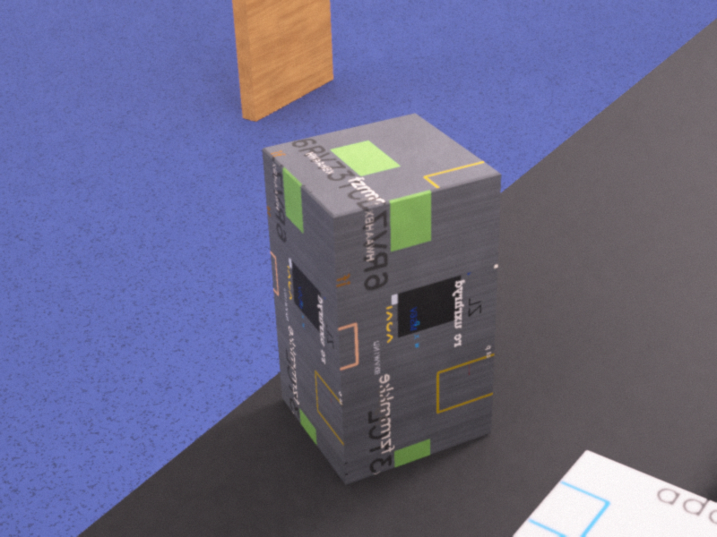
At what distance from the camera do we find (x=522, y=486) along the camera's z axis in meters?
0.49

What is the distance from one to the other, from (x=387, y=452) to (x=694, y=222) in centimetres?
29.5

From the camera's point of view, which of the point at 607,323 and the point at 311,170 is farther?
the point at 607,323

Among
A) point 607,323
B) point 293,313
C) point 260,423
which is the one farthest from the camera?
point 607,323

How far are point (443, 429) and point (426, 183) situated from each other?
0.12 m

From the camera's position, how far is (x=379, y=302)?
457 millimetres

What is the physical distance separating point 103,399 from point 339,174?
155.7 cm

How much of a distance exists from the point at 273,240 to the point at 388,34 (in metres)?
3.07

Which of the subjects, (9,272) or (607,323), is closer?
(607,323)

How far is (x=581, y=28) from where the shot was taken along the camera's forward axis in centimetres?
348.0

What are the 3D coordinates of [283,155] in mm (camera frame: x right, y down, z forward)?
(-32, -48, 475)

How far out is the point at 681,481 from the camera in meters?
0.49

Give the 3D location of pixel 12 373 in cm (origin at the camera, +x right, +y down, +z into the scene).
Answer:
(-61.5, 18.7, 200.4)

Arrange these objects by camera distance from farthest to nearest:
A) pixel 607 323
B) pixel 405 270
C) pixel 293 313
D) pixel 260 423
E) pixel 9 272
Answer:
pixel 9 272 > pixel 607 323 > pixel 260 423 > pixel 293 313 > pixel 405 270

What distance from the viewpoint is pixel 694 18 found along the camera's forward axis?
11.572ft

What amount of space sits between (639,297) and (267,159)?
0.813 feet

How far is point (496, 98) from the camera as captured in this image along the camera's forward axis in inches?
119.02

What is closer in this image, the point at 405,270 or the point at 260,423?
the point at 405,270

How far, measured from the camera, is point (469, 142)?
9.132 ft

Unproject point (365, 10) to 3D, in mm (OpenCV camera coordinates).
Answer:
(22, -848, 3692)

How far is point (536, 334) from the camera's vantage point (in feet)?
1.95

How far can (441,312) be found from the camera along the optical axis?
475 mm

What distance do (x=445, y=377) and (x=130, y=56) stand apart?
3053 mm
